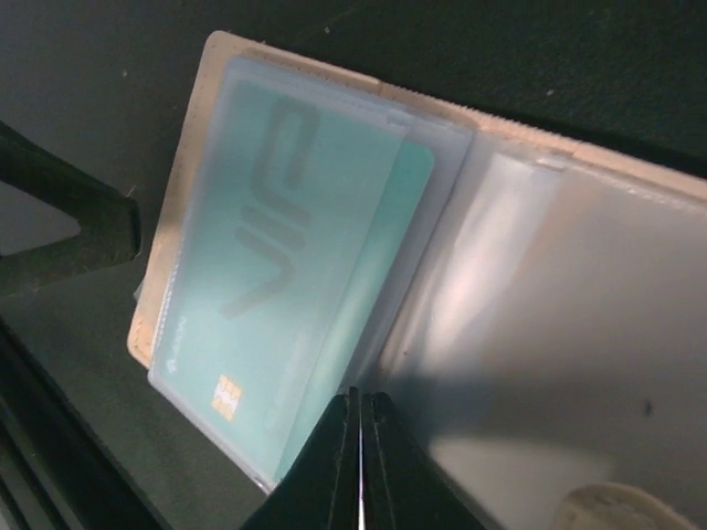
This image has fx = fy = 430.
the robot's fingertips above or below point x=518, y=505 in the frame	above
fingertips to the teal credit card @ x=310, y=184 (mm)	left 11; up 46; forward 21
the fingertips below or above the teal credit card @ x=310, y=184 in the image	below
